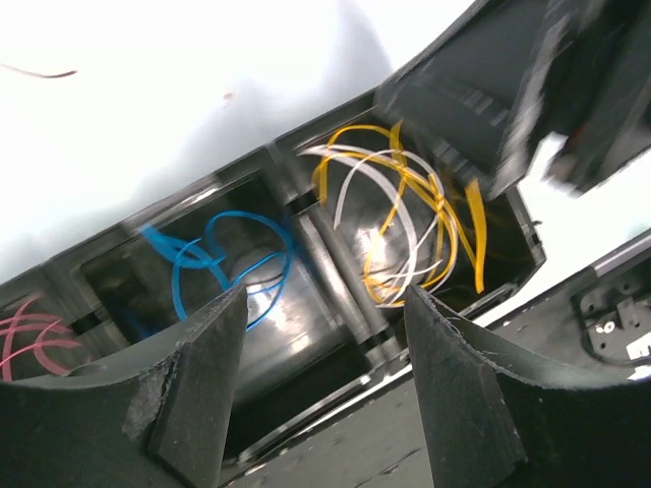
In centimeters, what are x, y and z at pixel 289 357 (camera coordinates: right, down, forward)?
(-3.0, 8.2, 29.7)

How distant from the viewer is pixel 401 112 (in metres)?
0.180

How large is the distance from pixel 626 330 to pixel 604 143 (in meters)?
0.331

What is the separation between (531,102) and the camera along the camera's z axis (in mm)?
124

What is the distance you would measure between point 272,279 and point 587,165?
0.683 ft

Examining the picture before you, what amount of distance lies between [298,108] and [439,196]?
0.126 metres

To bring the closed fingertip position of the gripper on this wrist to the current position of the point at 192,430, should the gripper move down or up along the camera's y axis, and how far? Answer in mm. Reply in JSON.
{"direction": "down", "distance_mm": 25}

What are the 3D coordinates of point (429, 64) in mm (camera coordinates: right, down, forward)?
(41, -75, 162)

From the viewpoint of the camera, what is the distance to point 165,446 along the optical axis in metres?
0.076

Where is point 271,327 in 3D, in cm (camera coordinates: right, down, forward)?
(-4.2, 5.9, 29.0)

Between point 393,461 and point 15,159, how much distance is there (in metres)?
0.348

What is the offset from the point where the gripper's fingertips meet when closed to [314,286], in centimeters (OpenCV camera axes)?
(-0.9, 1.1, 14.5)

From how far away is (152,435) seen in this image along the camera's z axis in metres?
0.070

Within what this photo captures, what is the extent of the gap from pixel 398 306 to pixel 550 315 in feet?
0.491

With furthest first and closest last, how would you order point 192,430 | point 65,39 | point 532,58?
point 65,39 → point 532,58 → point 192,430

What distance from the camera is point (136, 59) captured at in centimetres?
25.1

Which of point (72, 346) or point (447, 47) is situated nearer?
point (447, 47)

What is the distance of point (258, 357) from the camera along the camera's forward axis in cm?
29.0

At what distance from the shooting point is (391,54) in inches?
11.38

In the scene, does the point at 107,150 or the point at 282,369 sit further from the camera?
the point at 282,369

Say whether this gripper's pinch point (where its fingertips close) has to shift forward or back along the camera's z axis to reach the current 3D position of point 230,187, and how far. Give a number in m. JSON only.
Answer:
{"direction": "forward", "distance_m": 0.053}

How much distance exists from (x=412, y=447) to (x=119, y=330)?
0.830ft

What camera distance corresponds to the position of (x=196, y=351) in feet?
0.307

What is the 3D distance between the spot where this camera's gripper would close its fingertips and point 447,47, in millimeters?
107

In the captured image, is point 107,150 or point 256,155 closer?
point 256,155

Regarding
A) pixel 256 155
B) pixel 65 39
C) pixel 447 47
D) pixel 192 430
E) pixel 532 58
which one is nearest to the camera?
pixel 192 430

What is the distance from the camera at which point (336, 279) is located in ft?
0.726
